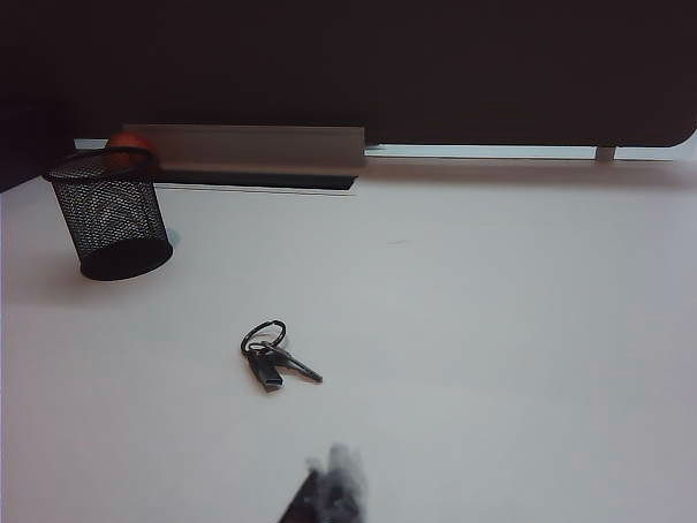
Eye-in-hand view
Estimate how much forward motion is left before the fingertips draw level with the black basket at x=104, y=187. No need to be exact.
35 centimeters.

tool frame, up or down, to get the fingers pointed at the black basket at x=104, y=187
Down.

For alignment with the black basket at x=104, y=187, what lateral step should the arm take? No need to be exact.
23 centimeters to the left.

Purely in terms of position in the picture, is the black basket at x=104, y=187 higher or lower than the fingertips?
Higher.

